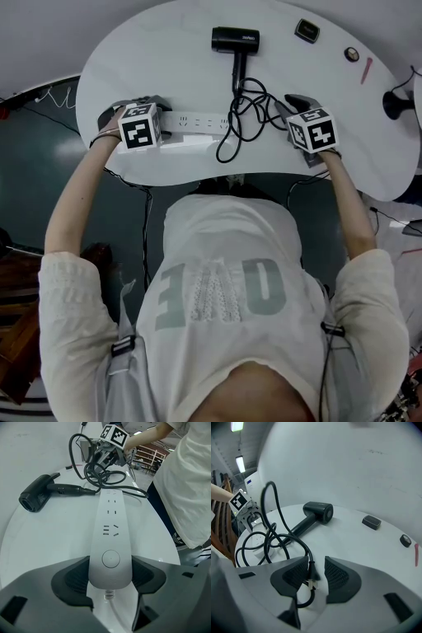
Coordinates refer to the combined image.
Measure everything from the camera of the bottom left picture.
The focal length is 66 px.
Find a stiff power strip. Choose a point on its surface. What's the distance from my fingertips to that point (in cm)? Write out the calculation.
Where the fingertips would meet: at (113, 553), depth ≈ 11.0 cm
Stiff power strip: at (110, 526), depth ≈ 11.7 cm
Forward = object depth - fingertip depth = 11.7 - 11.0 = 0.7 cm
Right of the fingertips ≈ -0.6 cm
Down from the fingertips ≈ -4.6 cm
Total distance = sqrt(forward^2 + right^2 + down^2) = sqrt(0.7^2 + (-0.6)^2 + (-4.6)^2) = 4.7 cm
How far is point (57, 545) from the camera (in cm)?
10.9
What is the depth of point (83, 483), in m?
0.22
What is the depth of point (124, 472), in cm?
32.0
